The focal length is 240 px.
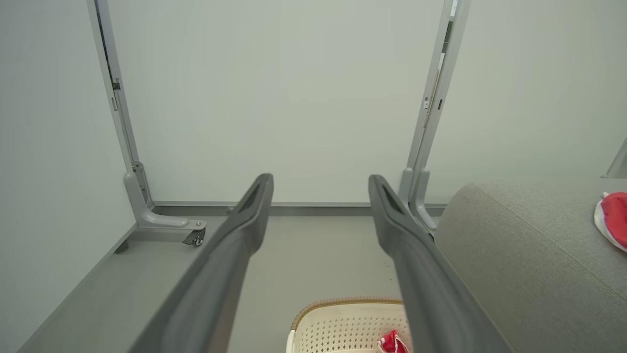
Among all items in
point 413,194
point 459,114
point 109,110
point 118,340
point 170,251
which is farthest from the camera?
point 413,194

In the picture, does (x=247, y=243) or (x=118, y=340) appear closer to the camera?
(x=247, y=243)

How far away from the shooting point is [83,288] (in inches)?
24.14

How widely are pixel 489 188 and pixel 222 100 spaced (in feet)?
2.547

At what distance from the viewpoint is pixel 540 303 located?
0.396 meters

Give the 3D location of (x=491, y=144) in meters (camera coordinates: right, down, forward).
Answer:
(0.674, -0.090, 0.892)

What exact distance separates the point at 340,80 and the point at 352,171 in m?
0.326

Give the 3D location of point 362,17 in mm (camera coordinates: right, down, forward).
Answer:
(142, -436, 682)

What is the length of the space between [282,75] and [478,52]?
0.631m

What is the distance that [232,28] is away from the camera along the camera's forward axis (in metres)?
0.658

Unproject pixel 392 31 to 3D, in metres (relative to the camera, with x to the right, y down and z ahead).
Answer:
(0.236, -0.410, 0.707)

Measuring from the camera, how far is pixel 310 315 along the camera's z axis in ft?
1.515

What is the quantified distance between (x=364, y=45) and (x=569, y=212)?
2.092 ft

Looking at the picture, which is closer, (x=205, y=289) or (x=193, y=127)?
(x=205, y=289)

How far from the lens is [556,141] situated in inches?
35.85

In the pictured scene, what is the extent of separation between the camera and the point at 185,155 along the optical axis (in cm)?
80.0

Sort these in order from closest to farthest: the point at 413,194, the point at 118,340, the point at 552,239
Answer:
the point at 552,239
the point at 118,340
the point at 413,194

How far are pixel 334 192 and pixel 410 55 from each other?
1.737ft

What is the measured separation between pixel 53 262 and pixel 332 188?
0.767 metres

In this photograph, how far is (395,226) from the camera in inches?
3.12

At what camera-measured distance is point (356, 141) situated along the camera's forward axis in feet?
2.757

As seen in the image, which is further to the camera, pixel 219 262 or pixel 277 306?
pixel 277 306

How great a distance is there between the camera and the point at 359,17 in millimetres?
682
